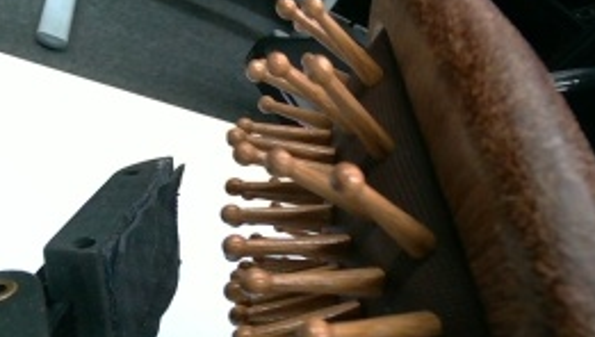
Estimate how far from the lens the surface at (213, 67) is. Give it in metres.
1.557 m
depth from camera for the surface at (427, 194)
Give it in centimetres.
6.7 cm
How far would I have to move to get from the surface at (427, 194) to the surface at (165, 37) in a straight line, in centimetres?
155.5 cm
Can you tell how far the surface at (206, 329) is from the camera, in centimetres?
24.5 cm
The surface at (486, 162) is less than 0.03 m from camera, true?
no
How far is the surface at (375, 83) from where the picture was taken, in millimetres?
78 mm
